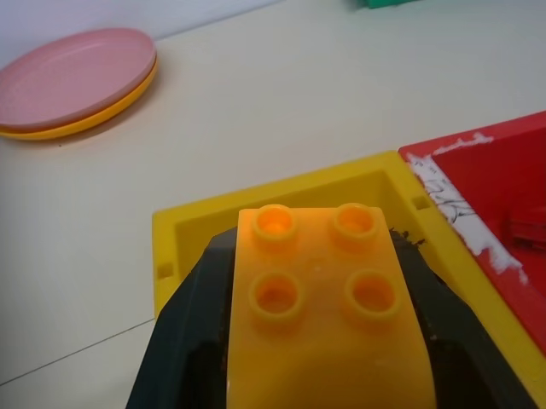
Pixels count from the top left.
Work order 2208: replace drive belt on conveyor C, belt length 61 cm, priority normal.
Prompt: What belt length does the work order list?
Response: 61 cm

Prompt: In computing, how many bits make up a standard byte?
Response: Eight bits

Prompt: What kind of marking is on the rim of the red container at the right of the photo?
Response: Whitish, worn-looking patches

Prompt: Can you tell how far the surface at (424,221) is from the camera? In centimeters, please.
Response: around 13.9 cm

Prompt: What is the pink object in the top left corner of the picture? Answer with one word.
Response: Plate

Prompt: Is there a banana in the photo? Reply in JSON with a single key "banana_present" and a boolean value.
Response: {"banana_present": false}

